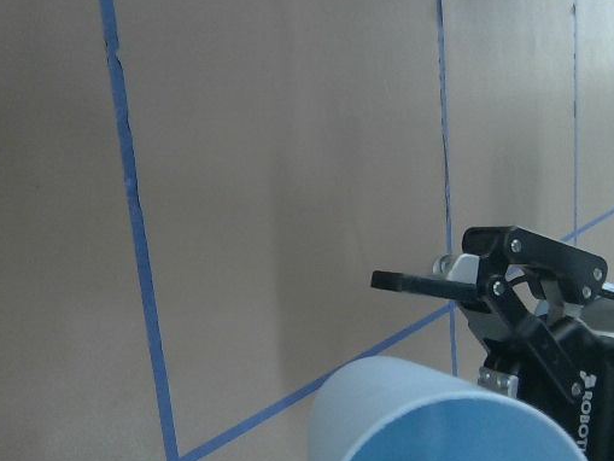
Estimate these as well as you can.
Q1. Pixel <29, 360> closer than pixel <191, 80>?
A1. Yes

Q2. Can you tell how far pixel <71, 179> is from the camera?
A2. 33.5 cm

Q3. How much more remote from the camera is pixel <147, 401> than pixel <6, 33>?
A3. 8.4 cm

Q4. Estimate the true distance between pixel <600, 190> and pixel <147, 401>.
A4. 93.1 cm

